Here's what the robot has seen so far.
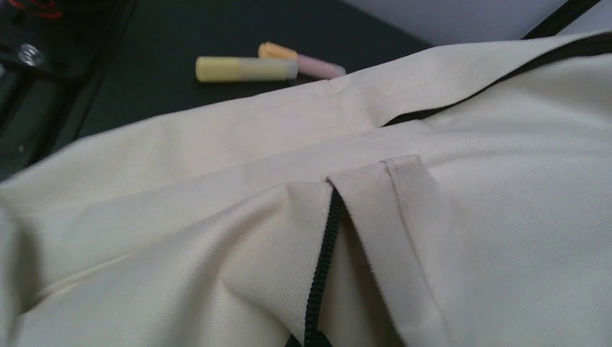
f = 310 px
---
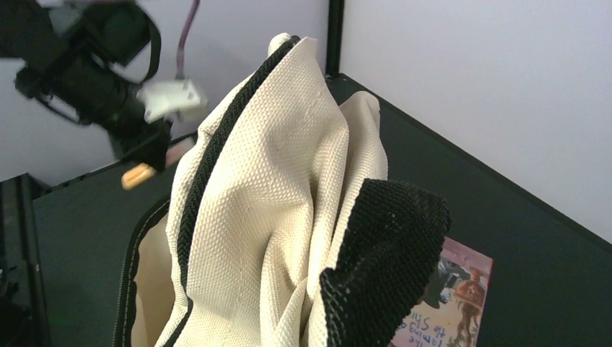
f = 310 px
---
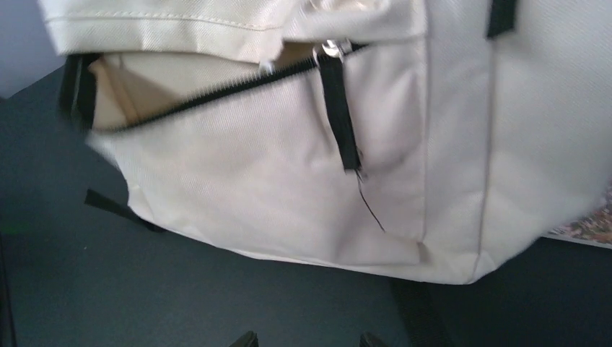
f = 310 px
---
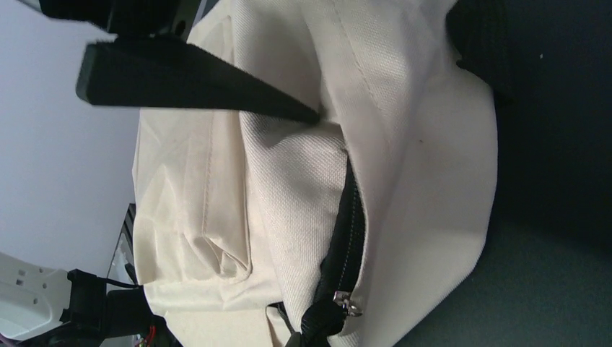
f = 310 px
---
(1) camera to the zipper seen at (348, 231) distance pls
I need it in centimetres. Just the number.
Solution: 11.0
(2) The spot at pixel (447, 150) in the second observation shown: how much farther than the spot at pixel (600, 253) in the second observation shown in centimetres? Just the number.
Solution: 15.8
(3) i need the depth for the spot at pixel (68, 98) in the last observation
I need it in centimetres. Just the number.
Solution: 56.9
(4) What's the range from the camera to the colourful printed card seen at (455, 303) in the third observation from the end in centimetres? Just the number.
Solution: 40.7
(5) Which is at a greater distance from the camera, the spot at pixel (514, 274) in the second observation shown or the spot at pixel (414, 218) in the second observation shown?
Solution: spot at pixel (514, 274) in the second observation shown
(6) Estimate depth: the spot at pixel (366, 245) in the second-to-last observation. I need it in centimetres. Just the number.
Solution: 18.6
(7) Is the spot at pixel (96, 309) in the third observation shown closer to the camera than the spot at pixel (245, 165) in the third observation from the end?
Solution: No
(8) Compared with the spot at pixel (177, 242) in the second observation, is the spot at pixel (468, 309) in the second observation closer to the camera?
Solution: No
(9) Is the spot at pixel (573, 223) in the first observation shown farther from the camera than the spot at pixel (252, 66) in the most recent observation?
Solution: Yes
